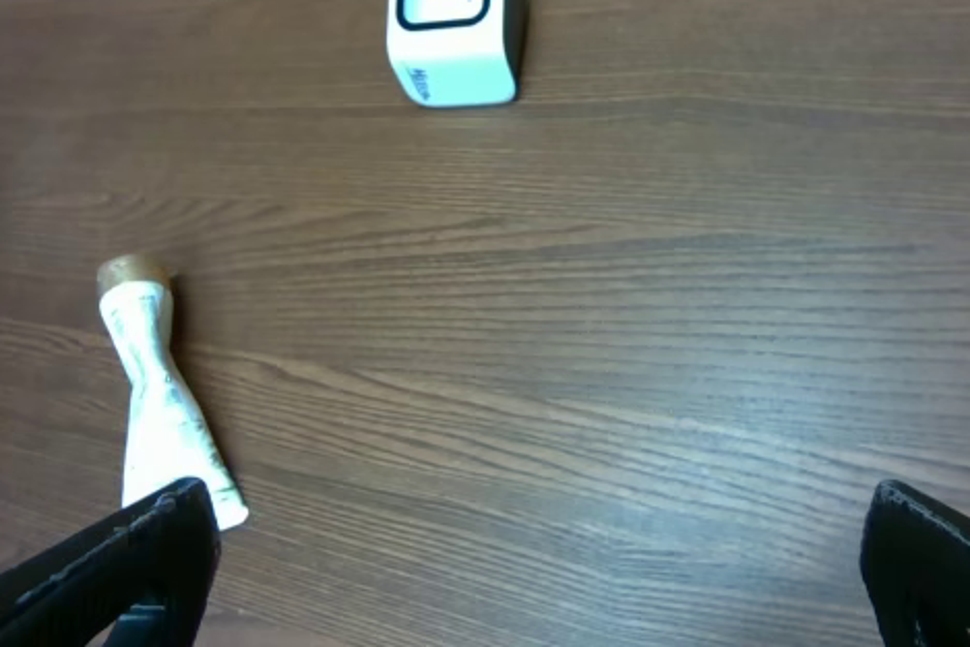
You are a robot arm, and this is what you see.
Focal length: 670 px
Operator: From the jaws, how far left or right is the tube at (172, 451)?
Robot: left: 0.240 m
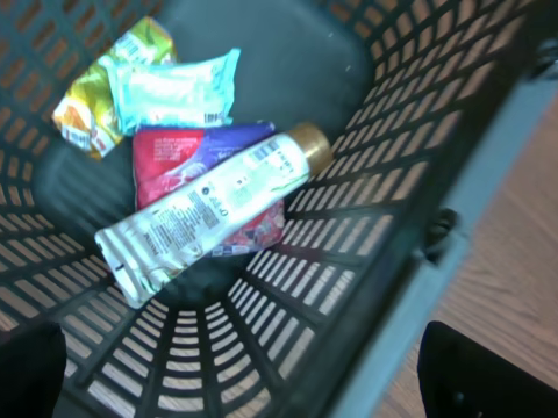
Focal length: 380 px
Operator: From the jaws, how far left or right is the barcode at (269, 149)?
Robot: right: 0.029 m
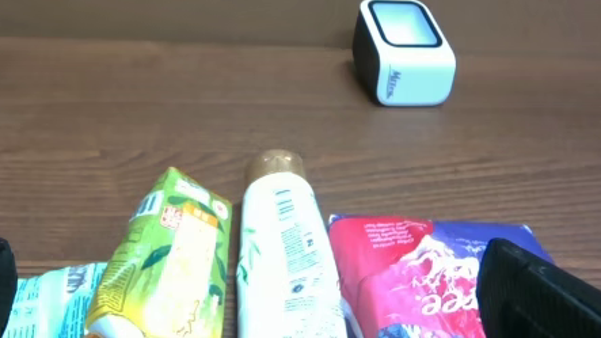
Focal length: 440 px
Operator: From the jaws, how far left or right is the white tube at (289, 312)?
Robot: right: 0.027 m
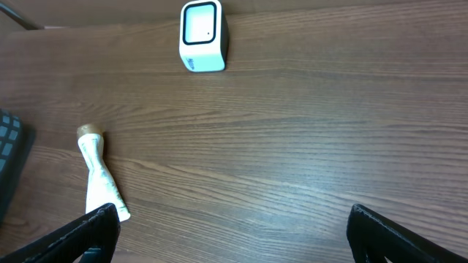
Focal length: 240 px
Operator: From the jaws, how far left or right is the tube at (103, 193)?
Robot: left: 0.240 m
